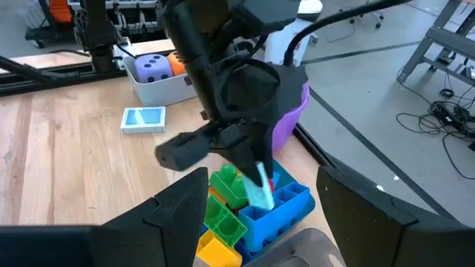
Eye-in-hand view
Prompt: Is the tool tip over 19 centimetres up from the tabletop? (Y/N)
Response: Y

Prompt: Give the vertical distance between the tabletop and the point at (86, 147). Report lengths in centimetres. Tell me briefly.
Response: It's 0.0 centimetres up.

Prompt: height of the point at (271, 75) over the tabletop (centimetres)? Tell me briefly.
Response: It's 29.0 centimetres up.

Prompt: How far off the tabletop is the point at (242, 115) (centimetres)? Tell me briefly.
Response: It's 24.8 centimetres up.

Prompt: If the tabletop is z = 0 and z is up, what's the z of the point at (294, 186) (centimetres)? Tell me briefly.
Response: Its height is 6.3 centimetres.

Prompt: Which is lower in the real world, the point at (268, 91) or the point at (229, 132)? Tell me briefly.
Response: It's the point at (229, 132).

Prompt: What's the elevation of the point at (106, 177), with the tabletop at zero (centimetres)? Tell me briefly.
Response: Its height is 0.0 centimetres.

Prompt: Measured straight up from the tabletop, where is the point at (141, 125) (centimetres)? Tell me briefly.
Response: It's 1.6 centimetres up.

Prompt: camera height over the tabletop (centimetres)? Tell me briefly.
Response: It's 39.8 centimetres up.

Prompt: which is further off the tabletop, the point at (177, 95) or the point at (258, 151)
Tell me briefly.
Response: It's the point at (258, 151).

